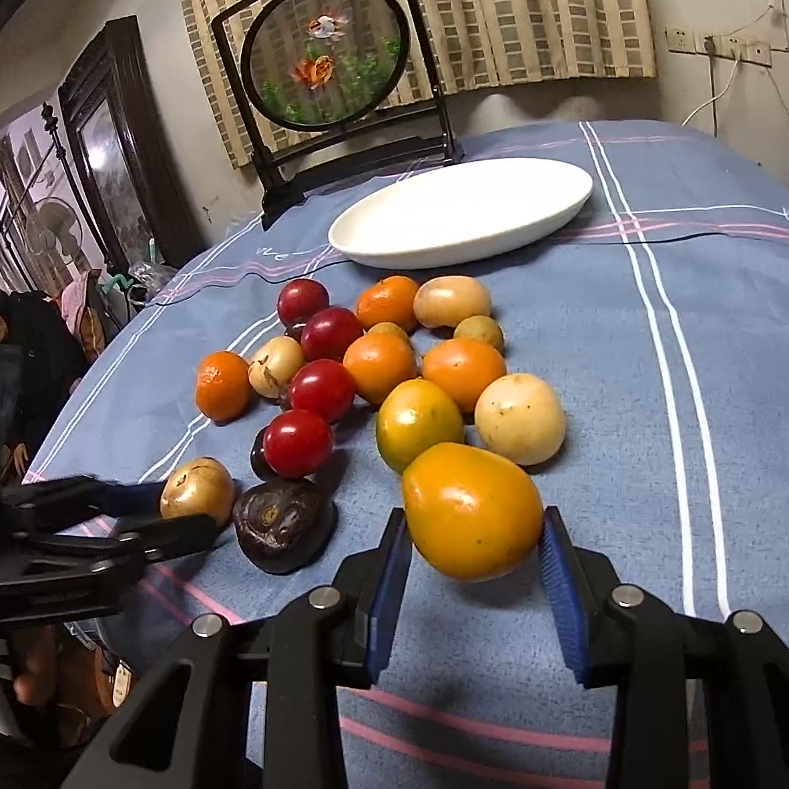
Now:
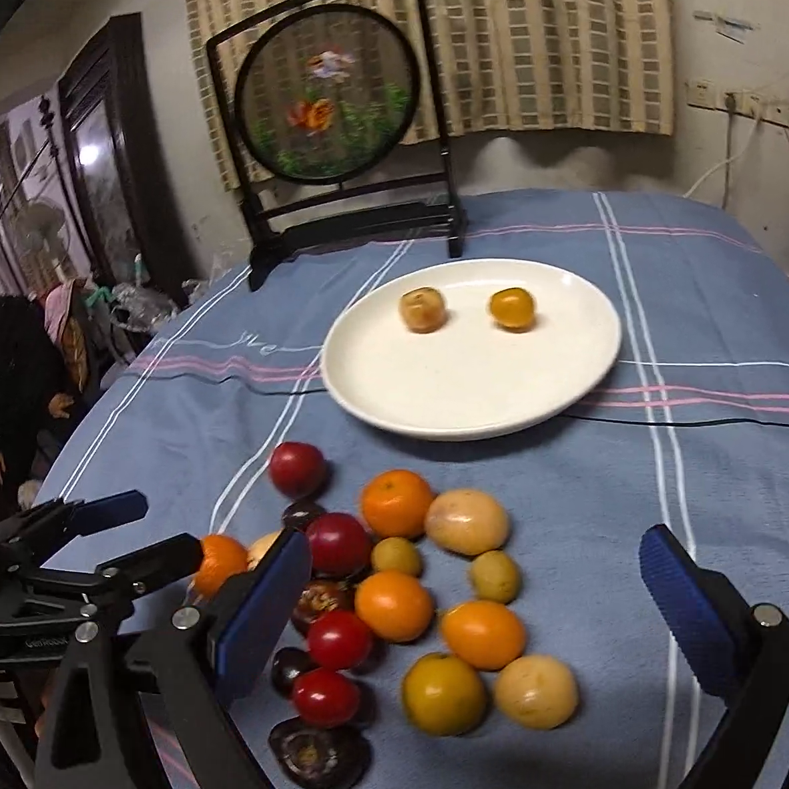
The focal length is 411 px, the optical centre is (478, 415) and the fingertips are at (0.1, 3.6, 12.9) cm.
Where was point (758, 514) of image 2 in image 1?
[739, 296]
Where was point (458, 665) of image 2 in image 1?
[434, 386]
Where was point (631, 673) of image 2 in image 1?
[625, 408]
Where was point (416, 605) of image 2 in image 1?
[398, 353]
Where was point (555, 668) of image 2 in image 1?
[535, 380]
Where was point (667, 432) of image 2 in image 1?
[641, 247]
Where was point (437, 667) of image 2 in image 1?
[412, 390]
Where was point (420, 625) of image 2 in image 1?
[401, 374]
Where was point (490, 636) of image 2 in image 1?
[469, 366]
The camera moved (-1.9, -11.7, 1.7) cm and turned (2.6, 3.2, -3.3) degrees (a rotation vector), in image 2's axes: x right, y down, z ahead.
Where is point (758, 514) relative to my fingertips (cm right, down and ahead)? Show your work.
Match in image 1: (739, 296)
Lens distortion: too large to triangulate
Estimated depth ≈ 20.7 cm
Right of the camera ≈ 17.4 cm
Down from the camera ≈ 6.2 cm
From the fingertips = (right, down, depth) − fingertips = (17.4, 6.2, 20.7) − (0.1, 3.6, 12.9) = (17.3, 2.6, 7.8) cm
Would closing now pinch that exact spot? no
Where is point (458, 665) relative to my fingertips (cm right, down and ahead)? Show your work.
Match in image 1: (434, 386)
Lens distortion: too large to triangulate
Estimated depth ≈ 15.8 cm
Right of the camera ≈ -0.9 cm
Down from the camera ≈ 11.1 cm
From the fingertips = (right, down, depth) − fingertips = (-0.9, 11.1, 15.8) − (0.1, 3.6, 12.9) = (-1.0, 7.5, 2.9) cm
Would closing now pinch that exact spot? no
